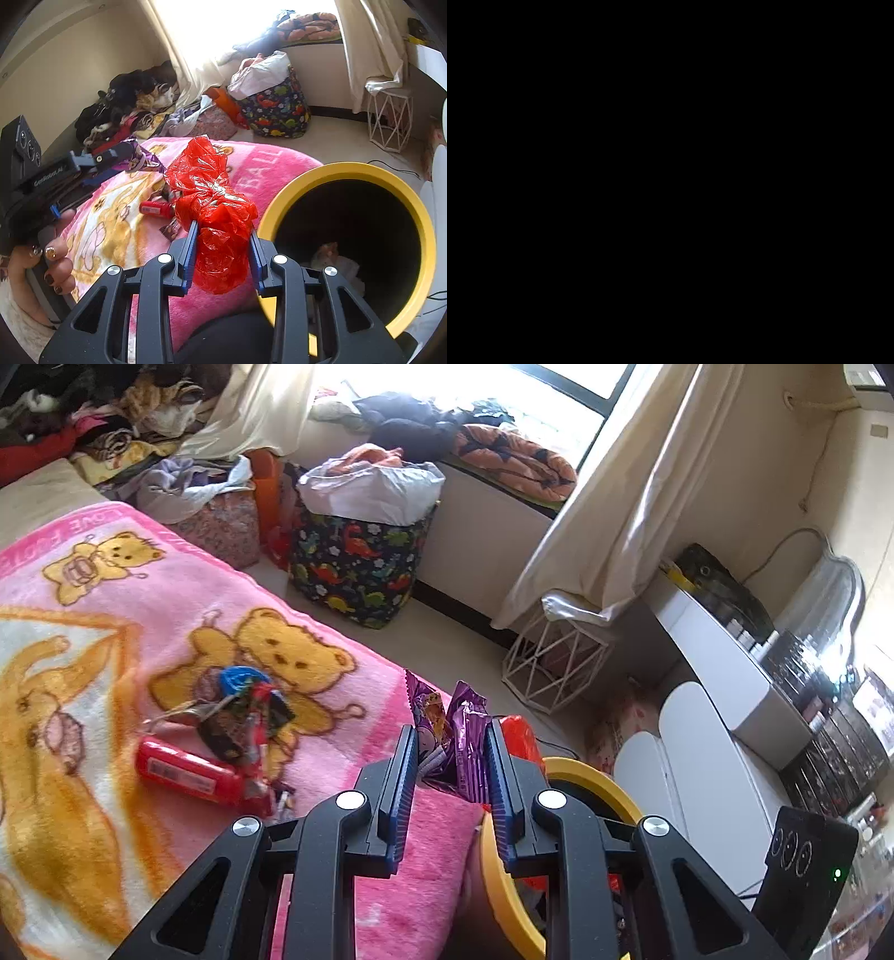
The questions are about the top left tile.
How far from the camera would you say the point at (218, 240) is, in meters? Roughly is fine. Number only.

0.10

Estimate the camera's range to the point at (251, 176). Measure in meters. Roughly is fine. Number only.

0.34

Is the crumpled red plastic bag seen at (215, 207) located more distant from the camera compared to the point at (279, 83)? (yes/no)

No

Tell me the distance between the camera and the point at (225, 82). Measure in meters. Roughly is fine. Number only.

1.55

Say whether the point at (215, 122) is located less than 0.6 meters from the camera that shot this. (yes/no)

No

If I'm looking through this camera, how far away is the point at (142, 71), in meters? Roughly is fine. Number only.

1.37

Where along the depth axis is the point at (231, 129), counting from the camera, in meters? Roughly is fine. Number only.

1.56

